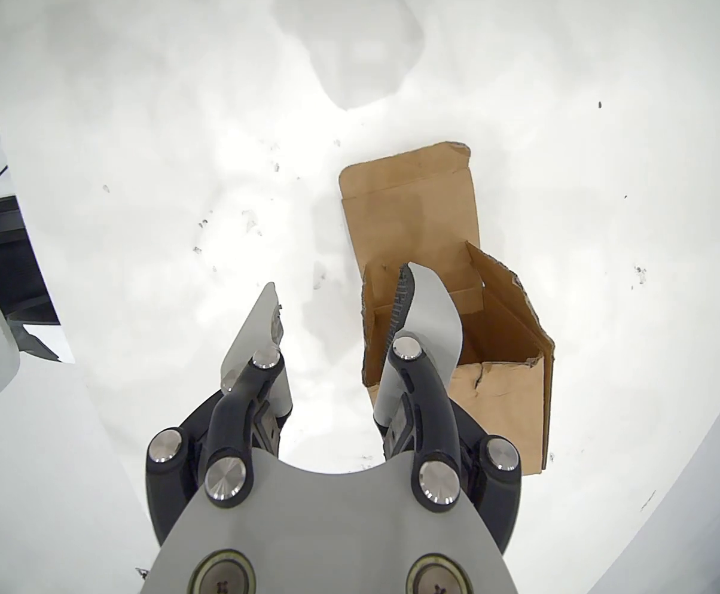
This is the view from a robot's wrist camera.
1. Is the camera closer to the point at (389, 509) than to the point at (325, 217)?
Yes
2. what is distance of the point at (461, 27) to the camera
Roughly 141 millimeters
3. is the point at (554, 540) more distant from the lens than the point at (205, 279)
Yes
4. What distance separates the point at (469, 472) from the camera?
Roughly 70 millimeters
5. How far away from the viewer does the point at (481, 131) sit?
Roughly 162 millimeters
